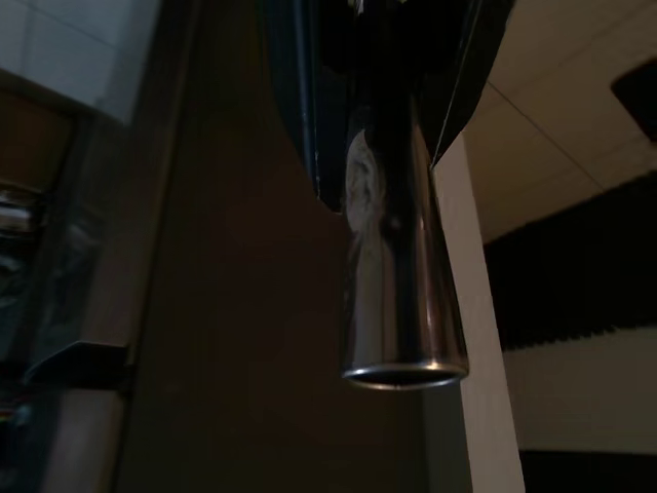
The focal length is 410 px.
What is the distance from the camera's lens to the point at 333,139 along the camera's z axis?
7.4 centimetres

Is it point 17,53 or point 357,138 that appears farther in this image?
point 17,53

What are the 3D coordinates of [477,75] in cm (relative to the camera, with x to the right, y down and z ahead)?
(2.6, -3.1, 7.1)

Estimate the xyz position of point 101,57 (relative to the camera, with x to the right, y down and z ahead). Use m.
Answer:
(-0.522, -0.449, 0.936)

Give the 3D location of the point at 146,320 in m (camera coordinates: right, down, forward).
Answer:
(-0.191, 0.072, 0.429)

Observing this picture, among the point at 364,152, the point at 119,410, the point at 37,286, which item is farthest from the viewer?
the point at 37,286

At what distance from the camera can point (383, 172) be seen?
63mm

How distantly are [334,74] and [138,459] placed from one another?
42.9cm

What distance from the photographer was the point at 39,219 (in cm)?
100.7

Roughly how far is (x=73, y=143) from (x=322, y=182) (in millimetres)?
1174

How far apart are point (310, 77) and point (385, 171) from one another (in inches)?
0.80

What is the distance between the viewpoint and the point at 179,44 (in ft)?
1.816

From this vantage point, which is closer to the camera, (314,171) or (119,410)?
(314,171)

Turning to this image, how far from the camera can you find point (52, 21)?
86.5 centimetres

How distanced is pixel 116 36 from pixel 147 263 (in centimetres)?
71.4

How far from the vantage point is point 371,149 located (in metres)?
0.065

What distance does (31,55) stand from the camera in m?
0.930

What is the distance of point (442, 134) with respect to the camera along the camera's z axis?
7.6 centimetres

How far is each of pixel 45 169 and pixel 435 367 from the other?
1.177m

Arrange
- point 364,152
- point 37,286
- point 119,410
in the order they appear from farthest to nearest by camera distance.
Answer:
point 37,286, point 119,410, point 364,152

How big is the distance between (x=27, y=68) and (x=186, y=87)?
69.9 centimetres

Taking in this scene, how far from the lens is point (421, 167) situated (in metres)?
0.064
